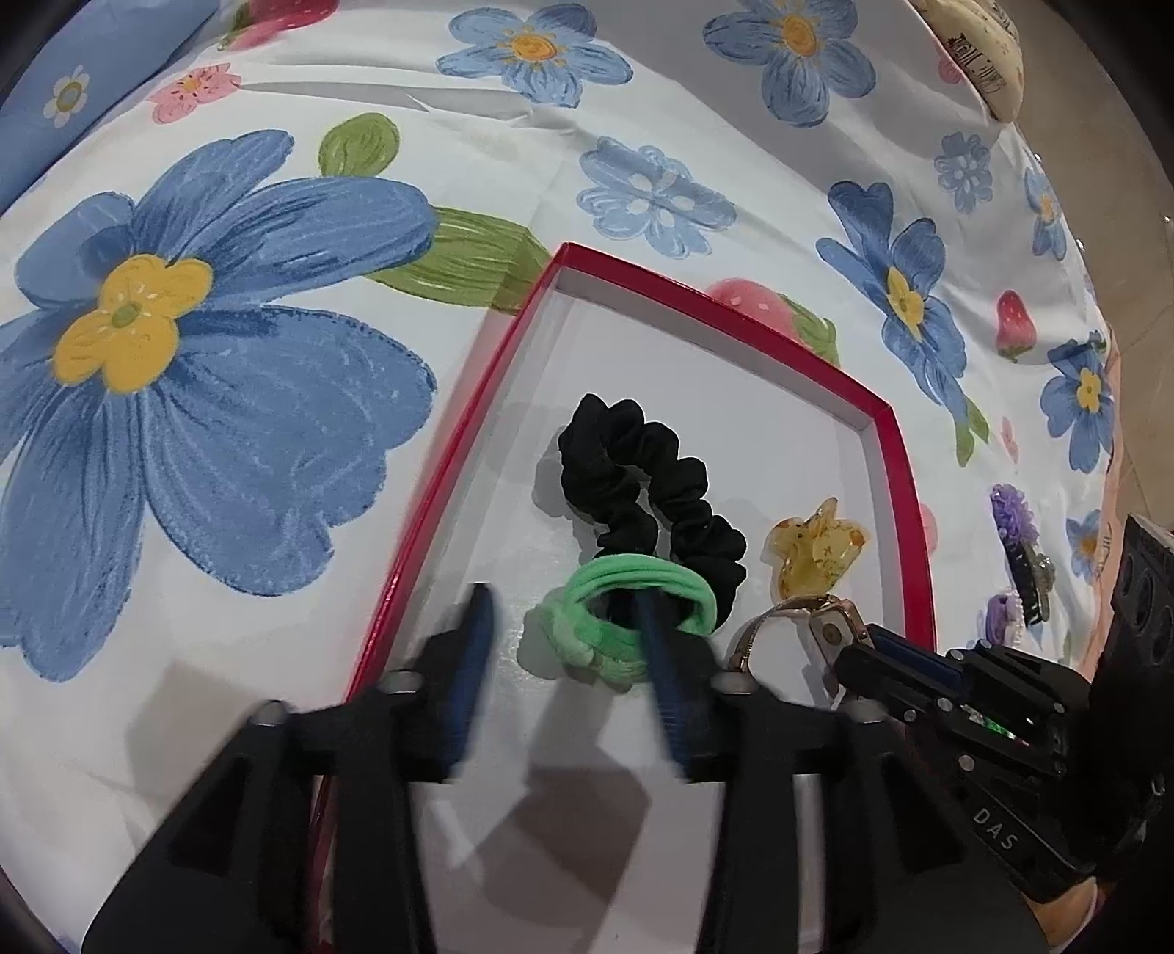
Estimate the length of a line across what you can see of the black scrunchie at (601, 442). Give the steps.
Physical size ~ 8.0 cm
Opposite edges: (561, 434), (744, 578)
Size in the image = sqrt((744 - 561)**2 + (578 - 434)**2) = 233 px
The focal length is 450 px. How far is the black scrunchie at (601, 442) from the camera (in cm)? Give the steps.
Depth = focal length * physical size / size in the image = 450 * 8.0 / 233 = 15.5 cm
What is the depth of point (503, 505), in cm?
14.9
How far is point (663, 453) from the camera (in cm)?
15.9
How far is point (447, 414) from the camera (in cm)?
15.1
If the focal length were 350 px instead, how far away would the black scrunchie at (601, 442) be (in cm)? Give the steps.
Depth = focal length * physical size / size in the image = 350 * 8.0 / 233 = 12.0 cm
